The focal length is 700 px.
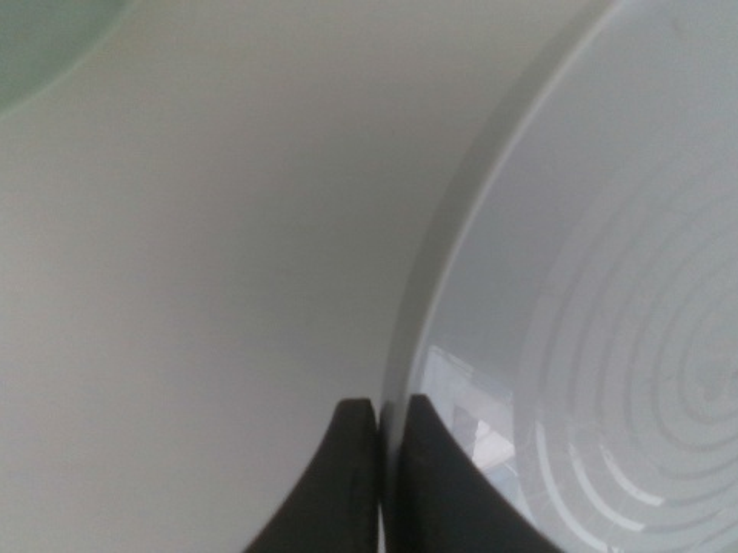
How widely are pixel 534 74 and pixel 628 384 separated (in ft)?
0.26

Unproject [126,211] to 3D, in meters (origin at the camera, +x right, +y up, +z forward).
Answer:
(-0.060, 0.016, 0.172)

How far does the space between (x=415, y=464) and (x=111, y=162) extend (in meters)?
0.12

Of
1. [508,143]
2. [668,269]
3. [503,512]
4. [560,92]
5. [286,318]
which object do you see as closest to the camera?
[503,512]

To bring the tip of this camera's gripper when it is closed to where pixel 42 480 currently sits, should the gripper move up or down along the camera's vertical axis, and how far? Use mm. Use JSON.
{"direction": "down", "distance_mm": 22}

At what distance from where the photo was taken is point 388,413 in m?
0.12

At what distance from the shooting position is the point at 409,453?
0.10 m

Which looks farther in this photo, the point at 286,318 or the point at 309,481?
the point at 286,318

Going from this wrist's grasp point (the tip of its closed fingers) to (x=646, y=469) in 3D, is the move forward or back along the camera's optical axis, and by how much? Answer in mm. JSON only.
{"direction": "forward", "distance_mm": 28}

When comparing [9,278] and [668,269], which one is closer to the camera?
[668,269]

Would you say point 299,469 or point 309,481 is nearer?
point 309,481

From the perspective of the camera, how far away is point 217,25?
6.57 inches

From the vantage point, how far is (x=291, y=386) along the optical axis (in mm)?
187

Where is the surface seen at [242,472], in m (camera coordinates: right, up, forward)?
(-0.034, -0.053, 0.189)

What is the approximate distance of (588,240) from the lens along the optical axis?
119 mm

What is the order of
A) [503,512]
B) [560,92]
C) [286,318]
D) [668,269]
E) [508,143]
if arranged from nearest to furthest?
[503,512] → [560,92] → [668,269] → [508,143] → [286,318]

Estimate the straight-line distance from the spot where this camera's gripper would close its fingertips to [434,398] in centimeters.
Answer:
1.3

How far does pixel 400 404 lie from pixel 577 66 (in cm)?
6.2

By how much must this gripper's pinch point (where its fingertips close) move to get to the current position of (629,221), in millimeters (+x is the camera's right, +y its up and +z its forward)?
(41, 41, 2)

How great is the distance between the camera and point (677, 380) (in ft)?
0.46

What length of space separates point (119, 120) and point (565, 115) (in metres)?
0.11

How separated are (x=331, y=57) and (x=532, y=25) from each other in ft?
0.17

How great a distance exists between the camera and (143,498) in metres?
0.19

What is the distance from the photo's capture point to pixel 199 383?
0.18m

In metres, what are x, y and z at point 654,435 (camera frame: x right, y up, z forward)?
(0.059, -0.033, 0.144)

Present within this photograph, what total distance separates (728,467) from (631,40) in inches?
4.15

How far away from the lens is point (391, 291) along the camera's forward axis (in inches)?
7.31
